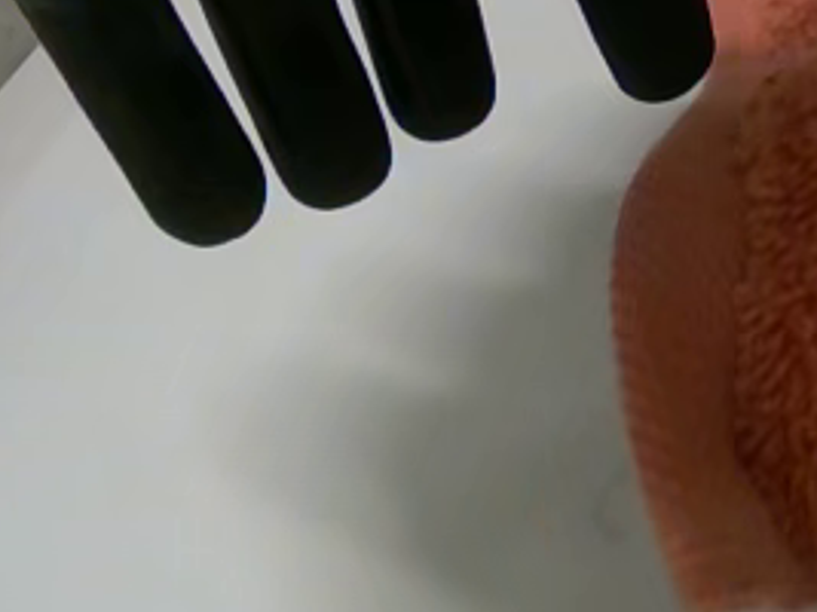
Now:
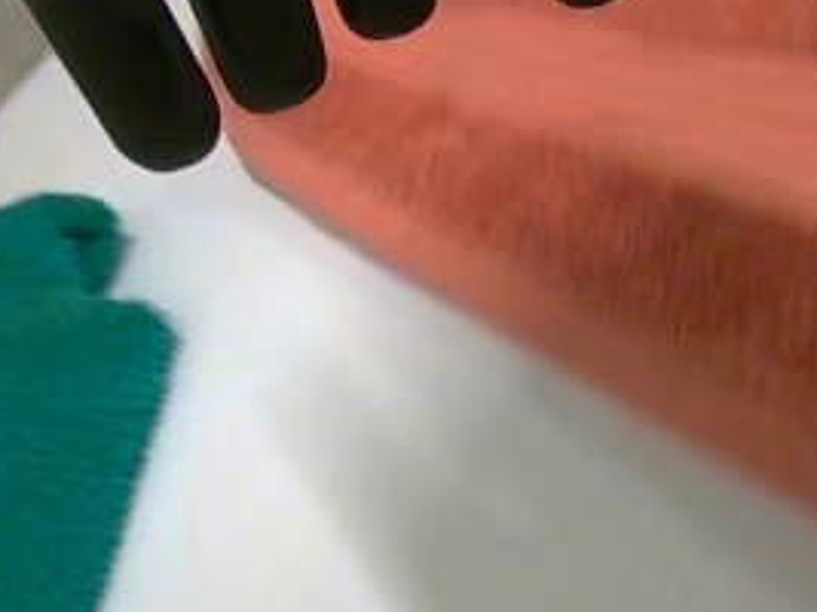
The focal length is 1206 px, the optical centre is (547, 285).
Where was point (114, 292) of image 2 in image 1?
out of view
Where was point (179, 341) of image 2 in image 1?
out of view
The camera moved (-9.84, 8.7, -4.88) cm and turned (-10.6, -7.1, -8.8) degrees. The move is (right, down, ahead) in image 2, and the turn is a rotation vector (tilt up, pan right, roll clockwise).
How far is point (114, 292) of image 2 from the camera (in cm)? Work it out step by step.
In image 1: out of view, so can't triangulate
Estimated depth ~ 35.6 cm
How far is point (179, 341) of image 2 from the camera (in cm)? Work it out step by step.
In image 1: out of view, so can't triangulate
Estimated depth ~ 31.4 cm
